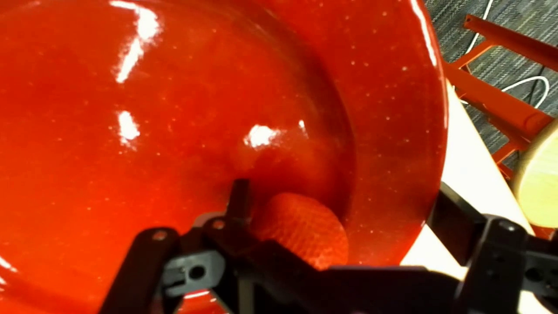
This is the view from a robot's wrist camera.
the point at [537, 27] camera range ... 1.094 metres
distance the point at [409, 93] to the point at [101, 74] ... 0.116 metres
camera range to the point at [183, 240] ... 0.111 metres
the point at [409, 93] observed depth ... 0.119 metres
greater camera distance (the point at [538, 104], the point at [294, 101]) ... the point at [538, 104]
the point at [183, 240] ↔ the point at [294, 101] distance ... 0.069 metres
